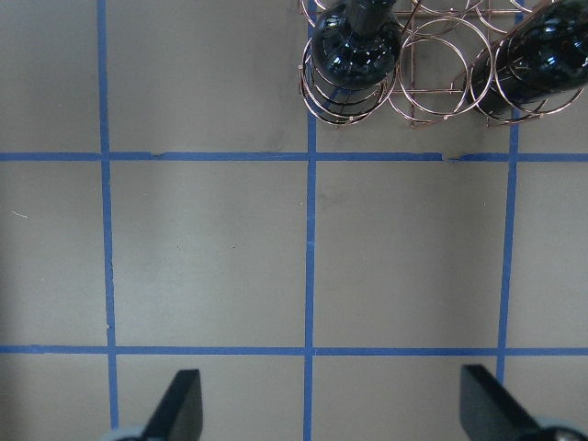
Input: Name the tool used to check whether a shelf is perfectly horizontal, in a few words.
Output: a spirit level
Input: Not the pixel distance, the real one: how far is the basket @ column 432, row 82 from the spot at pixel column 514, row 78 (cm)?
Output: 13.3 cm
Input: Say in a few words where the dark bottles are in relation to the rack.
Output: in the wire rack
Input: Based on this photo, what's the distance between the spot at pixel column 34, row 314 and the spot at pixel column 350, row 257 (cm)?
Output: 39.8 cm
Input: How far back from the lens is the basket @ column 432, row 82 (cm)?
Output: 49.9 cm
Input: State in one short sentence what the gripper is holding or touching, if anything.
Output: The gripper isn't holding or touching anything.
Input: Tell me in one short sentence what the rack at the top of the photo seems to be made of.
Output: It seems to be made of copper-coloured metal wire.
